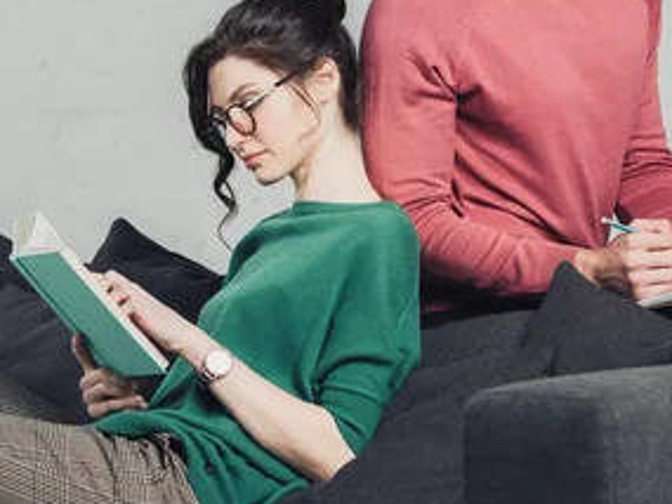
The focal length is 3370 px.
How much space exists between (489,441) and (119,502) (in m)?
1.00

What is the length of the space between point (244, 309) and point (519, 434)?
112 centimetres

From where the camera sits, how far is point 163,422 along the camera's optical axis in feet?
13.7

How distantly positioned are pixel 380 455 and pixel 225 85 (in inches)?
23.4

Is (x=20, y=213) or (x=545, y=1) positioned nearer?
(x=545, y=1)

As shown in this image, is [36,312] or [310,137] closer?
[310,137]

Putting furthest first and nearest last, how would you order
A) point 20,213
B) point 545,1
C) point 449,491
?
point 20,213, point 545,1, point 449,491

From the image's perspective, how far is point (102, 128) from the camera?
7.26 metres

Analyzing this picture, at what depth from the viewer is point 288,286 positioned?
13.8ft

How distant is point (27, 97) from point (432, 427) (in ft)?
11.0

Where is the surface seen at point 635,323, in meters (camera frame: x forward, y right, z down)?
(4.18, 0.37, 0.09)

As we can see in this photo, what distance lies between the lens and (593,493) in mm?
3047

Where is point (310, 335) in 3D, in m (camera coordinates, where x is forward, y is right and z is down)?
(4.19, -0.03, 0.10)

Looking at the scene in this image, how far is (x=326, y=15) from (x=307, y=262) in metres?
0.44

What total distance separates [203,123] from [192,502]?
62cm

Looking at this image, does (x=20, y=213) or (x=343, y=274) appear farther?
(x=20, y=213)

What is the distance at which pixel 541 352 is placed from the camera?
13.9 feet

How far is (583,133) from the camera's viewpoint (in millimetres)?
4738

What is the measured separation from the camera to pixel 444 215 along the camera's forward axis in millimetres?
4586

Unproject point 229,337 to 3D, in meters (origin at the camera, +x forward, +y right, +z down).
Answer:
(4.23, -0.13, 0.11)

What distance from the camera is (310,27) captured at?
4.45 meters

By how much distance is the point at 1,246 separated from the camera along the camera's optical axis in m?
5.88

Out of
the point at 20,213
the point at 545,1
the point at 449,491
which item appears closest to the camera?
the point at 449,491
